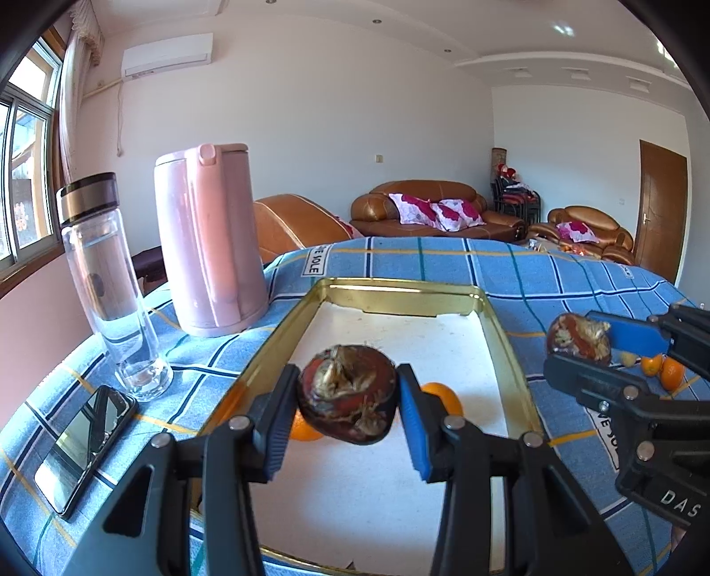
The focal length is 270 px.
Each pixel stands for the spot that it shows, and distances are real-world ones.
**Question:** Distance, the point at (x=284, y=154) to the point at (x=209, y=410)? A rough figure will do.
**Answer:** Looks like 239cm.

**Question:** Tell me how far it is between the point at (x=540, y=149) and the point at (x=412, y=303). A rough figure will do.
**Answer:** They're about 438cm apart.

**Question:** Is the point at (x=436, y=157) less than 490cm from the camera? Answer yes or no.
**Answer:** yes

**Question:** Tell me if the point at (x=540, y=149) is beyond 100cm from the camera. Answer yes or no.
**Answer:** yes

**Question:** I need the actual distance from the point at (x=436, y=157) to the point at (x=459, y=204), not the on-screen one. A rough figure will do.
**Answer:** Approximately 80cm.

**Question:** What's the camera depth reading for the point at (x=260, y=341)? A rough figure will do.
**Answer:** 28cm or so.

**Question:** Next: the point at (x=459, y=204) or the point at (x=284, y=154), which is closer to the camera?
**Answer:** The point at (x=284, y=154) is the nearer one.

